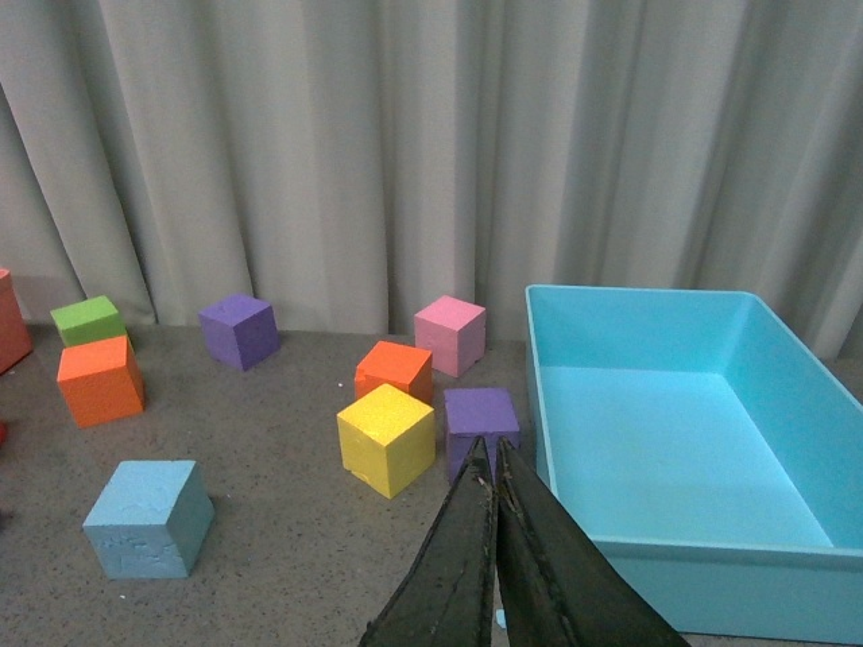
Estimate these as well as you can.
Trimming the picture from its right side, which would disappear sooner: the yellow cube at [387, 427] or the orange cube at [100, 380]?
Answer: the yellow cube
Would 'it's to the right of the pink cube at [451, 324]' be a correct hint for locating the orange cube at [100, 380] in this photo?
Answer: no
